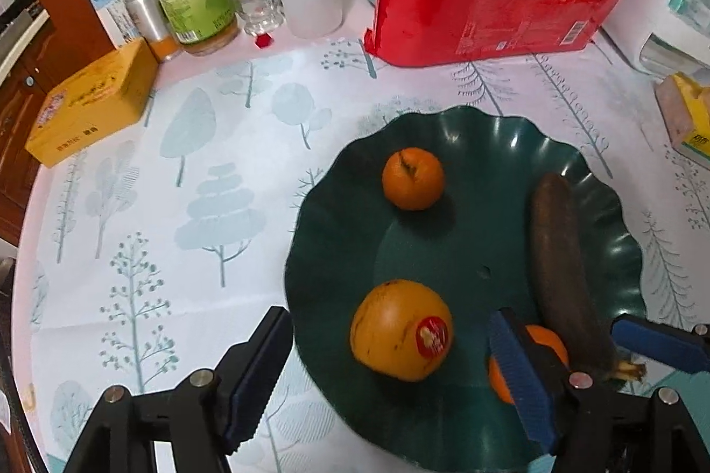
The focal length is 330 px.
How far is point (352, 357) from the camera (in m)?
0.174
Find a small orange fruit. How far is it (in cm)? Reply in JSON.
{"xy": [414, 179], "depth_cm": 19.5}
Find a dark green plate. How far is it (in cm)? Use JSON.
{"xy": [447, 422], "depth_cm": 16.4}
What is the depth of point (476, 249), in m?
0.210
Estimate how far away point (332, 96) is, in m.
0.265
